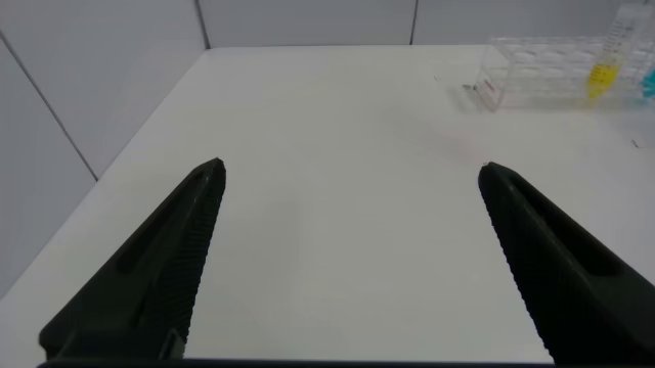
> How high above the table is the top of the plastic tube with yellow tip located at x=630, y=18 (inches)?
4.0
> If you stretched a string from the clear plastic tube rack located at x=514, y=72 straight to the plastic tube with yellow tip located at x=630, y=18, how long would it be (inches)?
5.0
